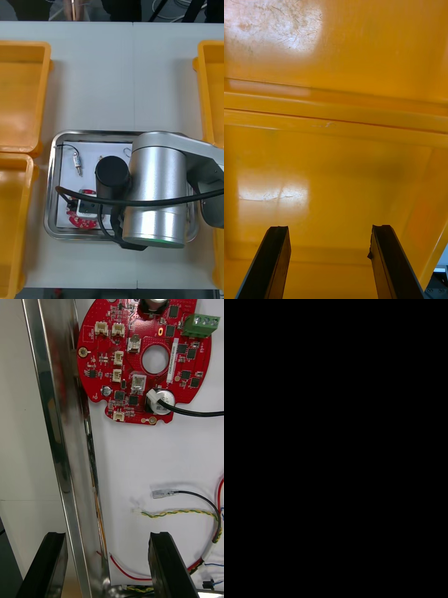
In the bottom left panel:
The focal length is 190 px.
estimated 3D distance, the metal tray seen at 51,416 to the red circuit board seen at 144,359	0.075 m
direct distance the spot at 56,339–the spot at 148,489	0.134 m
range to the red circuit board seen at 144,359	0.129 m
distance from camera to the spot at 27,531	0.208 m
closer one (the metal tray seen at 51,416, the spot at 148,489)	The metal tray seen at 51,416
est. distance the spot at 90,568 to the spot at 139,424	0.142 m
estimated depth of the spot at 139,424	0.146 m
